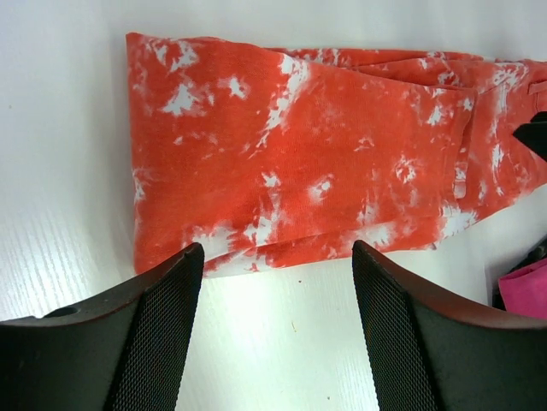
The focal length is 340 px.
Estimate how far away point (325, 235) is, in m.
0.32
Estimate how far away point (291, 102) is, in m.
0.27
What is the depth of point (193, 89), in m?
0.23
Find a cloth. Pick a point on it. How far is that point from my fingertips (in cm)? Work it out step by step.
Where the fingertips would meet: pixel (274, 248), depth: about 14.9 cm
Cloth: pixel (278, 156), depth: about 28.8 cm
Ahead = object depth - fingertip depth = 28.8 - 14.9 = 13.9 cm
Right of the fingertips: about 0.2 cm
Down from the fingertips: about -6.2 cm
Total distance = sqrt(ahead^2 + right^2 + down^2) = sqrt(13.9^2 + 0.2^2 + (-6.2)^2) = 15.2 cm
